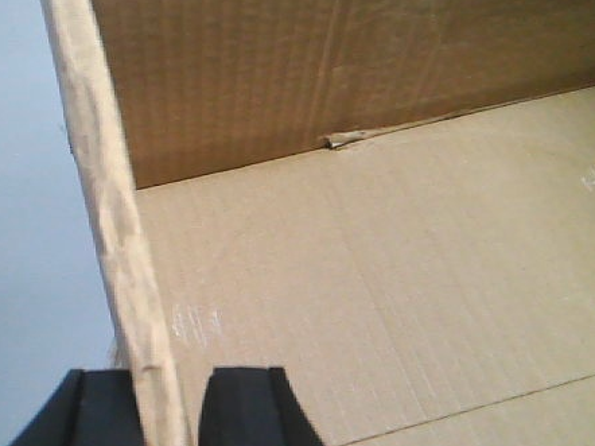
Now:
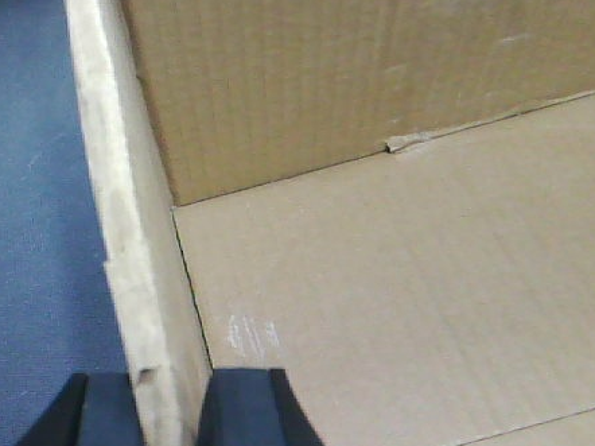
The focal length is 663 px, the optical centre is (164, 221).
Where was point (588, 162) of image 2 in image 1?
[510, 166]
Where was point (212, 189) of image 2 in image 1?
[157, 180]
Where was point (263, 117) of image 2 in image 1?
[212, 114]
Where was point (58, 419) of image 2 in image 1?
on the gripper
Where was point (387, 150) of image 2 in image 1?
[328, 146]
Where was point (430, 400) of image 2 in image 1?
[360, 392]
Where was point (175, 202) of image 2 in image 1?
hidden
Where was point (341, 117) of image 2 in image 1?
[286, 116]
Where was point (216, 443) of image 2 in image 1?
on the gripper
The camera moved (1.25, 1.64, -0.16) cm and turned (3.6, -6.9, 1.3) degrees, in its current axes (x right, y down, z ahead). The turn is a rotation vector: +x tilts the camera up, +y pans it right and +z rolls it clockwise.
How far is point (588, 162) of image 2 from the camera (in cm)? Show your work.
In image 1: (510, 166)
Lens distortion: small
Without the rotation = (510, 166) rotated by (-3.6, 6.9, -1.3) degrees = (616, 196)
Parallax in y = 196 - 162 = 34 px
Pixels from centre = 196 - 221 = -25 px
Depth = (focal length · move down - pixels from centre · move ahead) / parallax = (663 · 1.64 - (-25) · (-0.16)) / 34 = (1087.32 - 4) / 34 = 1083.32 / 34 = 31.9 cm
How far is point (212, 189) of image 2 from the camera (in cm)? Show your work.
In image 1: (157, 180)
Lens distortion: small
Without the rotation = (157, 180) rotated by (-3.6, 6.9, -1.3) degrees = (237, 221)
Parallax in y = 221 - 189 = 32 px
Pixels from centre = 221 - 221 = 0 px
Depth = (focal length · move down - pixels from centre · move ahead) / parallax = (663 · 1.64 - 0 · (-0.16)) / 32 = (1087.32 - 0) / 32 = 1087.32 / 32 = 34.0 cm
